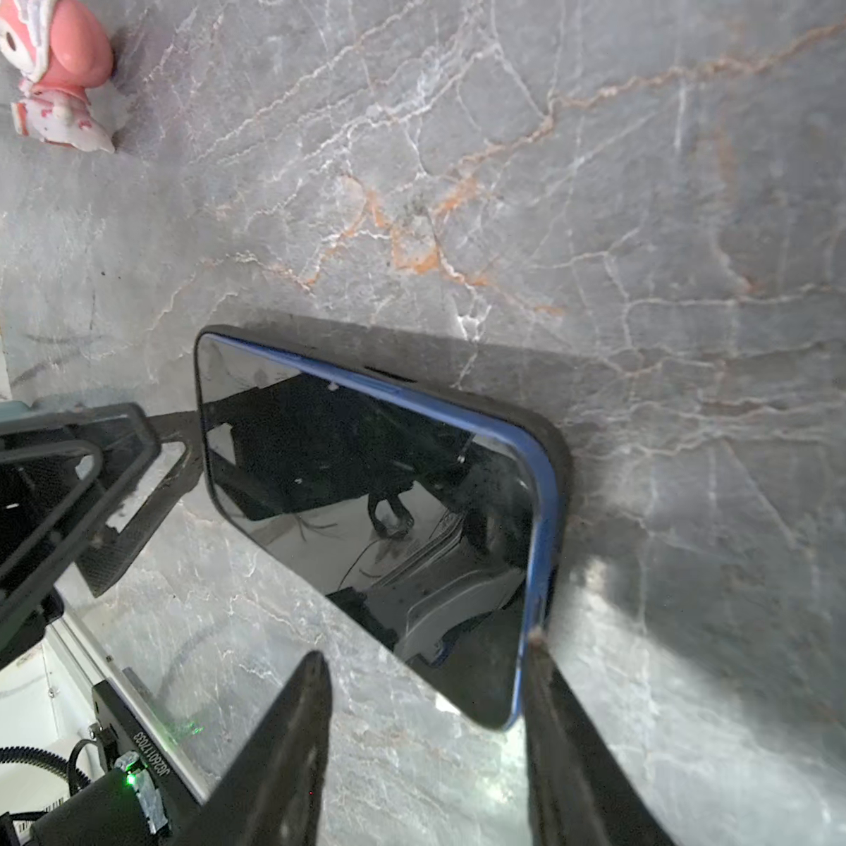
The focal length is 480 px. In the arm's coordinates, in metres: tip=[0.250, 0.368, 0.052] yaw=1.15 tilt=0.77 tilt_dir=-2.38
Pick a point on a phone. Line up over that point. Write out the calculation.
Phone: at (397, 486)
Spot straight below the gripper: (491, 613)
Error right in the image: about -0.028 m
Error up in the image: about 0.024 m
Image right, in the arm's axes = (cos(yaw), sin(yaw)) = (cos(1.15), sin(1.15)) = (0.408, 0.913)
Image up, in the arm's axes = (-sin(yaw), cos(yaw)) = (-0.913, 0.408)
Move = error right * image right + error up * image up = -0.028 * (0.408, 0.913) + 0.024 * (-0.913, 0.408) = (-0.033, -0.016) m
Goal = tip + move = (0.250, 0.368) + (-0.033, -0.016) = (0.217, 0.352) m
Length of the move = sqrt((-0.033)^2 + (-0.016)^2) = 0.037 m
Lined up before moving (within 0.02 m)? 0.037 >= 0.02, so no
